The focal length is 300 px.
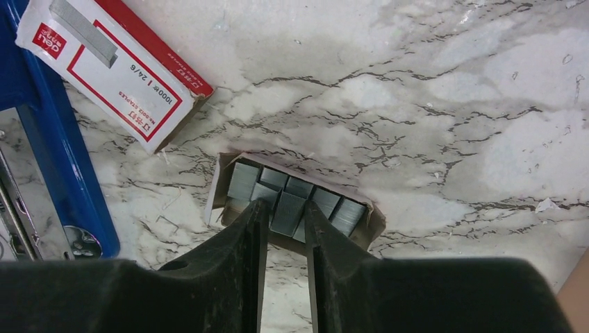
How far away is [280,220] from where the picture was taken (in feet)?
0.52

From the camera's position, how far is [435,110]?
0.13 m

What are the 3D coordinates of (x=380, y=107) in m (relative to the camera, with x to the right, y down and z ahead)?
(0.037, -0.027, 0.133)

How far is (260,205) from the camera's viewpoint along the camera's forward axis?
133mm

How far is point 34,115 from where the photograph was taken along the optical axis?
13.6cm

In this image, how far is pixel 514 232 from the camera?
0.15 metres

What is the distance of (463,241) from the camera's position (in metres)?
0.16

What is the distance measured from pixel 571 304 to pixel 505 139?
106mm

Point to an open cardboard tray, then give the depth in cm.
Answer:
[217,189], 15.6 cm

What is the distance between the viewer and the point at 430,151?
5.50 inches

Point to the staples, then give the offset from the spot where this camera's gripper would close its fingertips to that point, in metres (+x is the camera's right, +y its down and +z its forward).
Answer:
[244,181], offset (-0.021, -0.012, 0.002)

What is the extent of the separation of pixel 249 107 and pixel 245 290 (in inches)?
3.32

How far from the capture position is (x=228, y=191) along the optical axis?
0.16 meters

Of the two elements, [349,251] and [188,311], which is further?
[349,251]

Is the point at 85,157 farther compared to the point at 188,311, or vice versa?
the point at 85,157

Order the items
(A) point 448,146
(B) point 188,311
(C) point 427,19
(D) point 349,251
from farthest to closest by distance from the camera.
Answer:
(A) point 448,146
(C) point 427,19
(D) point 349,251
(B) point 188,311

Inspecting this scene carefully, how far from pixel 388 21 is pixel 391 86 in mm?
25

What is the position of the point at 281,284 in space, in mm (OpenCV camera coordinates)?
(-9, 72, 187)

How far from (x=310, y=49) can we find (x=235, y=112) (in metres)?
0.04
